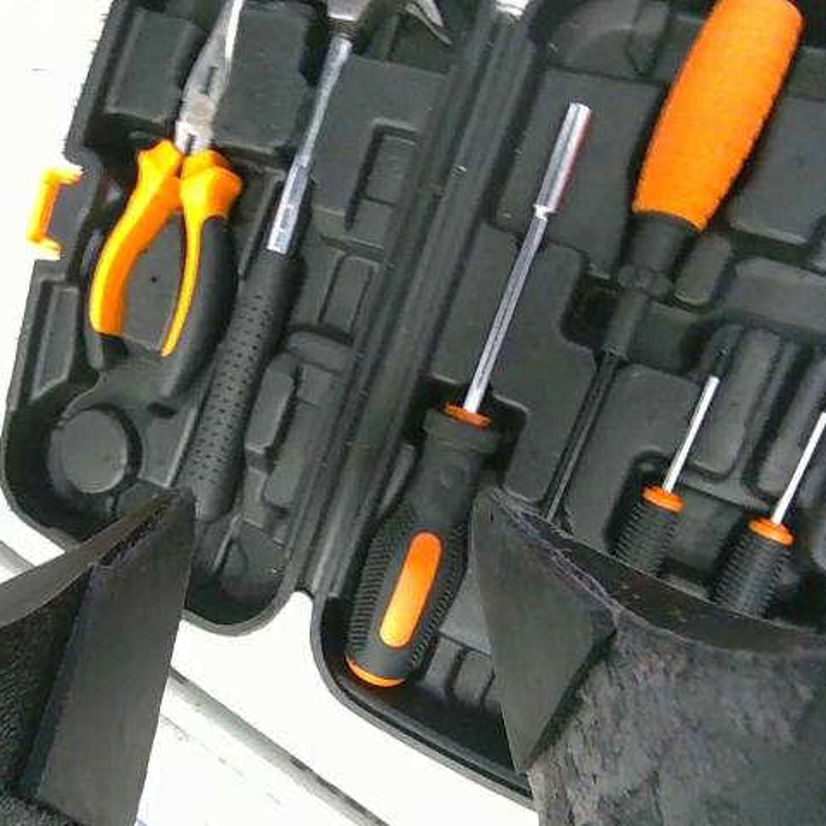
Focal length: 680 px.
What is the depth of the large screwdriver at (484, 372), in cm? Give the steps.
True size ≈ 19.6 cm
Edges: (372, 683), (582, 105)
Size in pixels = √((582 - 372)² + (683 - 105)²) = 615 px
Distance = focal length · true size / size in pixels = 680 · 19.6 / 615 = 21.7 cm
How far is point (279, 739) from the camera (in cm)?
27.2
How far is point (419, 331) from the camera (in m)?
0.220
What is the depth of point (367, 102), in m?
0.223
